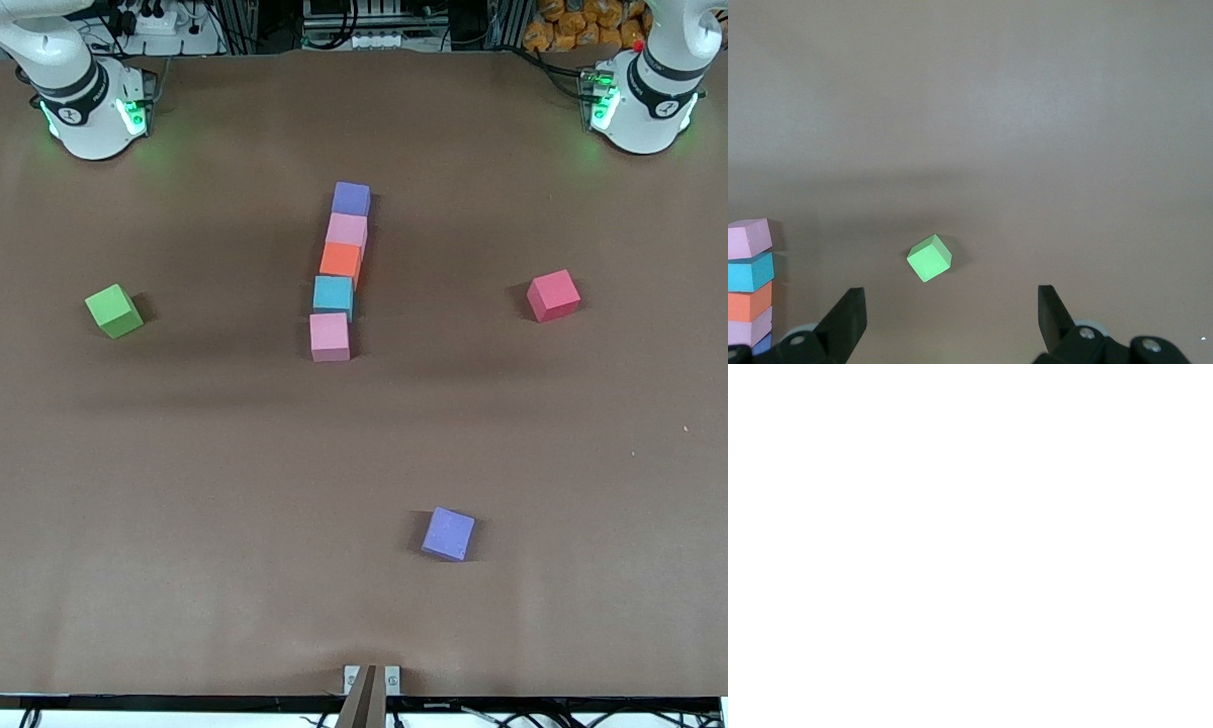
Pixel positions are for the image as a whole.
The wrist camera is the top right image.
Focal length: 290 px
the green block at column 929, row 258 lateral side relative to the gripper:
Left
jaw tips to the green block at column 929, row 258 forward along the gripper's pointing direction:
38 cm
